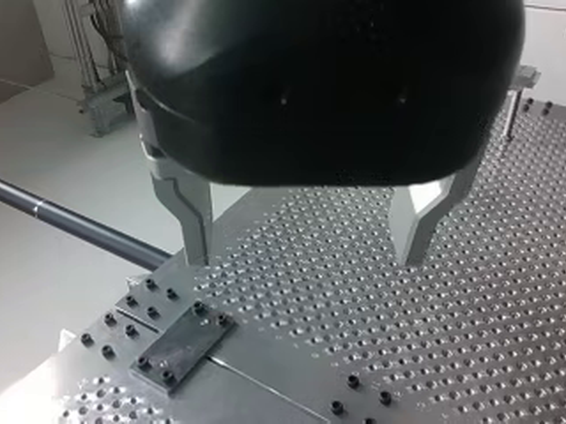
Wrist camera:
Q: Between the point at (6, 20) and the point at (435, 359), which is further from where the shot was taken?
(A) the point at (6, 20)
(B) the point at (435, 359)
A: (A) the point at (6, 20)
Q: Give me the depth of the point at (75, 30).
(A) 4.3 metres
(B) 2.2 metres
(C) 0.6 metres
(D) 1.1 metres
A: (B) 2.2 metres
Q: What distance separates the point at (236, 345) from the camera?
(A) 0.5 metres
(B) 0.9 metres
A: (A) 0.5 metres
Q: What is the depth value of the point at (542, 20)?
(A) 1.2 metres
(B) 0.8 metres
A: (A) 1.2 metres
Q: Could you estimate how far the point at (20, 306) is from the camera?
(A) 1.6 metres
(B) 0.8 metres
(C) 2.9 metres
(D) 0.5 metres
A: (A) 1.6 metres
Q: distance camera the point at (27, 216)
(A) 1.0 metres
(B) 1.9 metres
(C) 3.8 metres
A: (B) 1.9 metres
